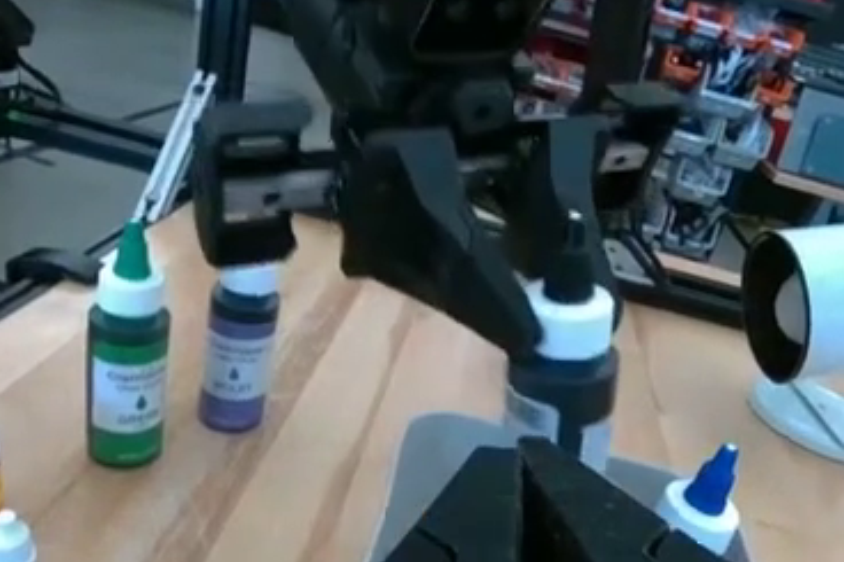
Query: To get to the blue-tipped bottle located at 705,501, must the dark food coloring bottle located at 567,381 move right or left in the picture?
a) right
b) left
Result: a
Query: On screen, must the dark food coloring bottle located at 567,381 move down or up to reach the blue-tipped bottle located at 705,501?
a) down
b) up
Result: a
Query: Is 10 inches forward too far, in the sense that the gripper's fingertips would go past the blue-tipped bottle located at 705,501?
a) Yes
b) No
Result: a
